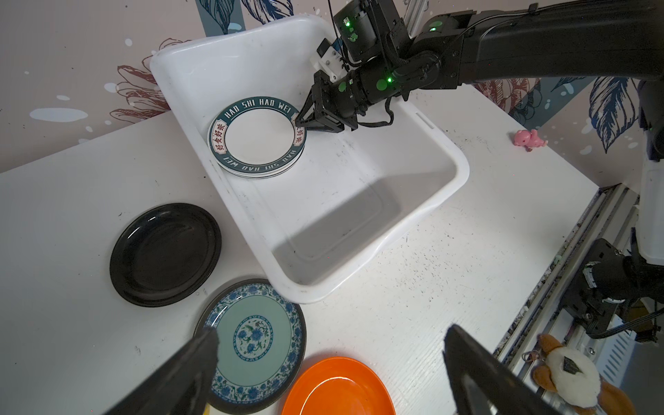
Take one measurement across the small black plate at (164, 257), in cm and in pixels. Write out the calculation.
Physical span ≈ 14.7 cm
Opposite edges: (134, 220), (196, 289)
Span in the image = √((196 - 134)² + (289 - 220)²) = 93 px
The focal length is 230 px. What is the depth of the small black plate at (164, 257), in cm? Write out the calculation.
Depth = focal length × physical span / span in the image = 230 × 14.7 / 93 = 36.4 cm
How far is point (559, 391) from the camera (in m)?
0.340
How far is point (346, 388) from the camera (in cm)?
31.9
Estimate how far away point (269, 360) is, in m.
0.323
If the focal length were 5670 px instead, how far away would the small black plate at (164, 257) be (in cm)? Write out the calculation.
Depth = focal length × physical span / span in the image = 5670 × 14.7 / 93 = 896.2 cm
